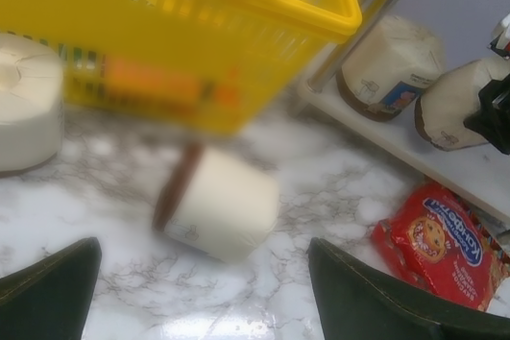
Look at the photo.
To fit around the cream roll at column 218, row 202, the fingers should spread 11.6 cm.
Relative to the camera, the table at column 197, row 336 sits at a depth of 41.5 cm.
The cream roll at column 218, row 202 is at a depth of 37.3 cm.
